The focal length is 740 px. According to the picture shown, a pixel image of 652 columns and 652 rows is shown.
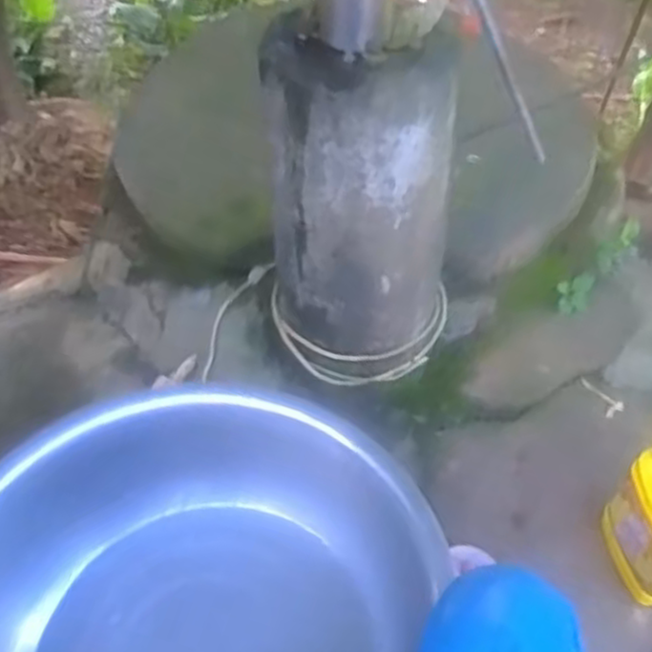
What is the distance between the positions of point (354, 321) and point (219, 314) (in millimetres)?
292

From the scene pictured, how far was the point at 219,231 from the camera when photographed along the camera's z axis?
1.263m

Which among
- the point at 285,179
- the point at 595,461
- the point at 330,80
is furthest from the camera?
the point at 595,461

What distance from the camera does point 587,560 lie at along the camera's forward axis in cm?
97.8

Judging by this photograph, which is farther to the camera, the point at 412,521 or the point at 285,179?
the point at 285,179

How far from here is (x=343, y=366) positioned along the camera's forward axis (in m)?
1.118

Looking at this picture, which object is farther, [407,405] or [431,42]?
[407,405]

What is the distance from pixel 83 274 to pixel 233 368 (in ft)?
1.224

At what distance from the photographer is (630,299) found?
125.1cm

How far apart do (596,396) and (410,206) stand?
458mm

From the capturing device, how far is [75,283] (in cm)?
138.5

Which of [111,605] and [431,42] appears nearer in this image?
[431,42]

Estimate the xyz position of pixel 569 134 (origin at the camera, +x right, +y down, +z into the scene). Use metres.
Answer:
(0.393, -0.303, 1.224)

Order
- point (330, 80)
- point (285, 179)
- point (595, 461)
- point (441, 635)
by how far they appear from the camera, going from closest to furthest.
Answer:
point (441, 635), point (330, 80), point (285, 179), point (595, 461)

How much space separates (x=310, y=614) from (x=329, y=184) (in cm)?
57.0

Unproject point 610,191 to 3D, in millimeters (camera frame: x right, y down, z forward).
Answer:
(502, -232, 1325)

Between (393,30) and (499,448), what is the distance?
58.8 centimetres

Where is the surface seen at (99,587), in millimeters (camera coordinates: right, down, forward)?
(-307, 357, 986)

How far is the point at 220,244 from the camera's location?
4.148 feet

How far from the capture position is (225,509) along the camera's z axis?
106.3 cm

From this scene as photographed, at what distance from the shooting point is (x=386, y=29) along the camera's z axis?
87.7 cm

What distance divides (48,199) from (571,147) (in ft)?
5.682

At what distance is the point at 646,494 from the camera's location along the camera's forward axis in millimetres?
868
